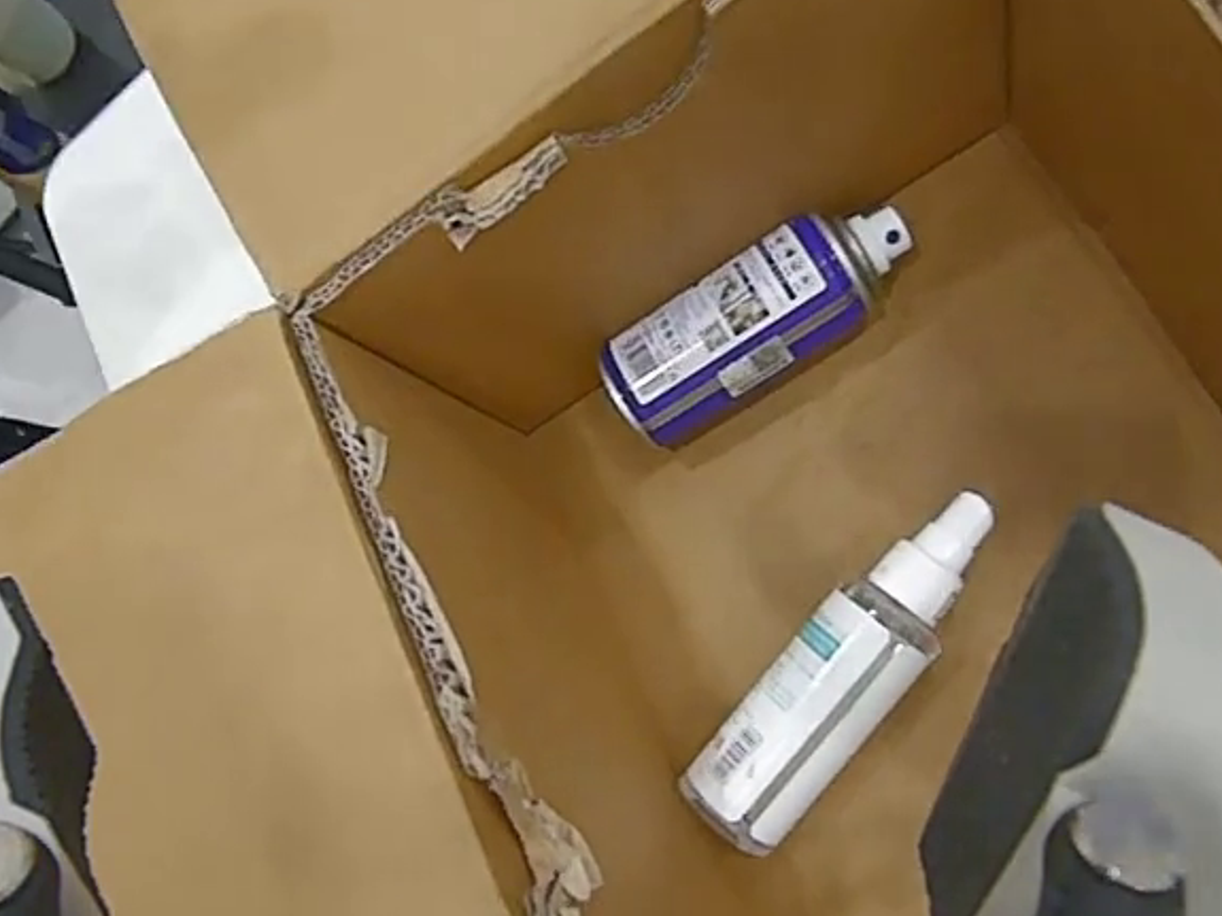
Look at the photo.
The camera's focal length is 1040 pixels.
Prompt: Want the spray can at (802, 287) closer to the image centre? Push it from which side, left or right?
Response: Right

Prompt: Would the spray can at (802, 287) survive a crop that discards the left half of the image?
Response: Yes

